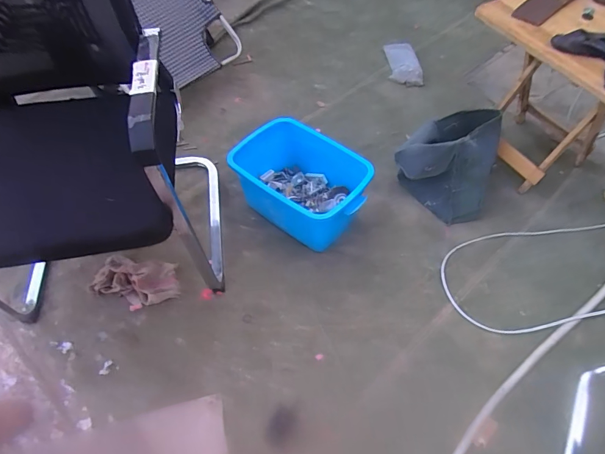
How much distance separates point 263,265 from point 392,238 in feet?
1.334

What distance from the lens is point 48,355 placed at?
3.527 feet

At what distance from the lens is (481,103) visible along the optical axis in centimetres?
147.7

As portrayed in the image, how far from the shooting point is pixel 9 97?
1.032 metres

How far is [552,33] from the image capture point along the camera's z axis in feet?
3.222

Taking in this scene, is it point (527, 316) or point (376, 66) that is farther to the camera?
point (376, 66)

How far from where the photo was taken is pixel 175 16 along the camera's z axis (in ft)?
5.429

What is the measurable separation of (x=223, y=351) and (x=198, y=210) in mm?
453

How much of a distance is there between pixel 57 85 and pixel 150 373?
30.60 inches

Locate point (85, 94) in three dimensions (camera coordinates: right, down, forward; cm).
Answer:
(-57.4, -35.0, 107.0)

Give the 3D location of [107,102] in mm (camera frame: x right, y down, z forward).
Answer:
(-520, -333, 1074)

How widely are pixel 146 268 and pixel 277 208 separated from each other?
417 mm

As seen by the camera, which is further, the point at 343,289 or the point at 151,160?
the point at 343,289

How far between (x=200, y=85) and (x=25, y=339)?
3.639 feet

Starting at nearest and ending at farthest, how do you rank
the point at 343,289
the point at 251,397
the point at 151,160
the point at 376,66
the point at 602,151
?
the point at 151,160 < the point at 251,397 < the point at 343,289 < the point at 602,151 < the point at 376,66

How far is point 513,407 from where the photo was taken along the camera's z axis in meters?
0.919

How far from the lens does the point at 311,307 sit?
111.4 cm

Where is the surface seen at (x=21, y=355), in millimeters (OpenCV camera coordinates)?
(-744, 341, 1079)

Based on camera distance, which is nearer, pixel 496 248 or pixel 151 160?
pixel 151 160

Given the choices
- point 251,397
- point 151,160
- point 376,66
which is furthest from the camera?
point 376,66

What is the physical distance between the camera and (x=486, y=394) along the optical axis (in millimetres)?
937

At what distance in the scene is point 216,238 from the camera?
1355 mm

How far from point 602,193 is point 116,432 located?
1585 millimetres
